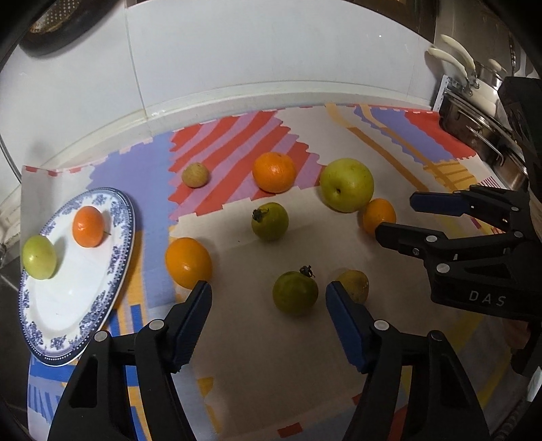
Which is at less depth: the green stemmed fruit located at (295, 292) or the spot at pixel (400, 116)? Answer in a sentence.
Between the green stemmed fruit located at (295, 292) and the spot at pixel (400, 116), the lens is nearest to the green stemmed fruit located at (295, 292).
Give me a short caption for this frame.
Small green and orange fruits spread over a colorful striped surface beside a patterned plate.
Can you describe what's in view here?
Black gripper fingers reach in from the bottom and right over a striped multicolor surface with scattered round fruits, a white plate with a blue patterned rim holding two fruits on the left, and metal pots at the right.
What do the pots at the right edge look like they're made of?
They look like shiny metal, probably stainless steel.
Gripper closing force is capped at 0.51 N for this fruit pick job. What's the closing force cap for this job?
The closing force is capped at 0.51 N.
